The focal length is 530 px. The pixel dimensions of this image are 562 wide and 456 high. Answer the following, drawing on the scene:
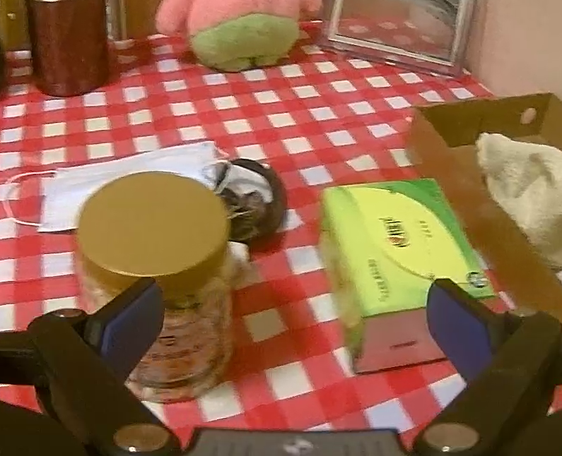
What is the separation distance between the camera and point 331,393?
0.369m

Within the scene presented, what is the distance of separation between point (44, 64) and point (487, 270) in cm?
57.3

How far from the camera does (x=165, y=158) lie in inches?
19.77

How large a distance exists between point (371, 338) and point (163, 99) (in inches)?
16.86

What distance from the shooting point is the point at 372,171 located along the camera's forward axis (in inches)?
22.01

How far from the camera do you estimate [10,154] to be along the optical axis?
0.538m

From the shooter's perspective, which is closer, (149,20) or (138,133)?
(138,133)

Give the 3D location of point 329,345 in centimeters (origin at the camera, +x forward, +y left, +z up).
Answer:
(39.8, -3.7, -9.1)

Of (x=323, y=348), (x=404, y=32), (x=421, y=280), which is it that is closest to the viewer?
(x=421, y=280)

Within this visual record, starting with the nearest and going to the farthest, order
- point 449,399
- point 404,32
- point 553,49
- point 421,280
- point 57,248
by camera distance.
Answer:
point 421,280, point 449,399, point 57,248, point 553,49, point 404,32

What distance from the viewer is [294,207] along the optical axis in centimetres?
51.2

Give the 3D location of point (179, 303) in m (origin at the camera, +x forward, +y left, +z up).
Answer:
(0.296, 0.058, -0.044)

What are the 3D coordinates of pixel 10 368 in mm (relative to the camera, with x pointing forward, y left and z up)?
(88, 51, -28)

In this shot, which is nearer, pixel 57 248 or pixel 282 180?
pixel 57 248

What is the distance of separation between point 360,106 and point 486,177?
19.9 centimetres

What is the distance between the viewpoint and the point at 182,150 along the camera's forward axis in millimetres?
510

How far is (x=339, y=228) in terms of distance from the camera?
385mm

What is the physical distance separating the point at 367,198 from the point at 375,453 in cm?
34.8

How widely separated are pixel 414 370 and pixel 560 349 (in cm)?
31.3

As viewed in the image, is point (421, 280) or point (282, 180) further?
point (282, 180)

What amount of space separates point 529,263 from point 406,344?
131 mm

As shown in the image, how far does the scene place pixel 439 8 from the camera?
0.676 meters

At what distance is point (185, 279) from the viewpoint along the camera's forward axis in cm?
28.3
